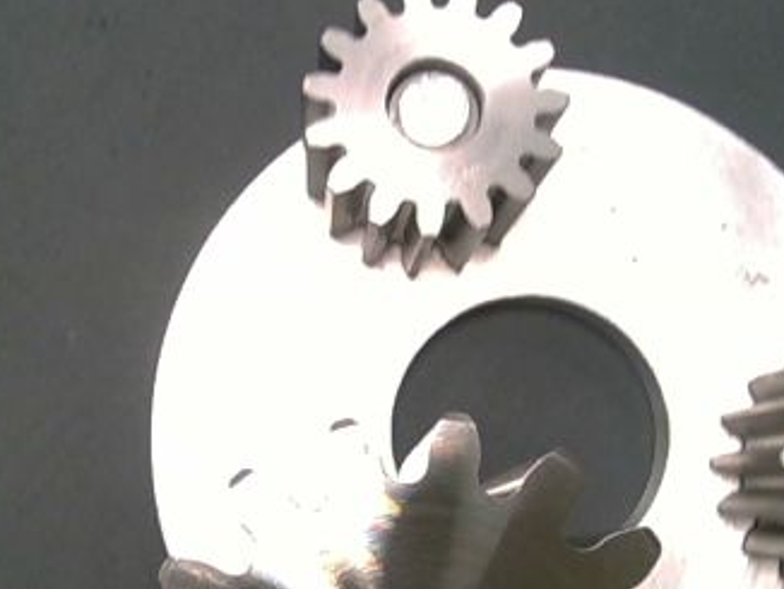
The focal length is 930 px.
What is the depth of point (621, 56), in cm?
18.4
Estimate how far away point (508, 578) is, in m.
0.08
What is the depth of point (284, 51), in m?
0.18
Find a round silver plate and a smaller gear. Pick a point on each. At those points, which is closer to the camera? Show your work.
Round silver plate: pixel (664, 229), depth ≈ 17.4 cm
Smaller gear: pixel (429, 114), depth ≈ 14.9 cm
Depths: 14.9 < 17.4
Answer: smaller gear
